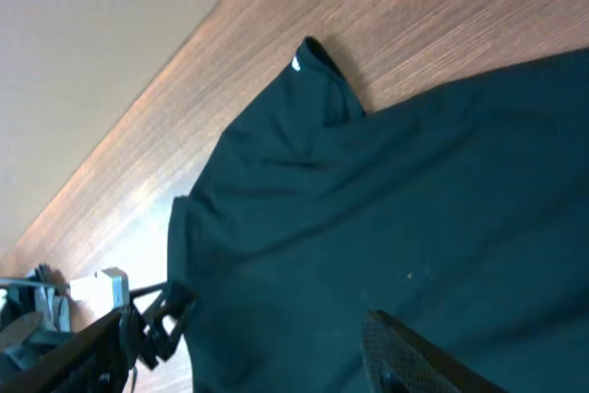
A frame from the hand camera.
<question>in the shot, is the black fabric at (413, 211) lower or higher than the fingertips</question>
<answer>The black fabric at (413, 211) is higher in the shot.</answer>
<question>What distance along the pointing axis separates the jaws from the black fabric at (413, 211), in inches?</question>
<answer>9.3 inches forward.</answer>
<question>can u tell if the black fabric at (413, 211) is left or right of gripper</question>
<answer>Pretty sure it's right.</answer>
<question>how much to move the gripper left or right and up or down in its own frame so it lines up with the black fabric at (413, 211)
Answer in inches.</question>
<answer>It's 6.2 inches right and 3.3 inches down in the gripper's frame.</answer>
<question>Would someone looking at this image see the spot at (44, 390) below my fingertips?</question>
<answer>Yes.</answer>
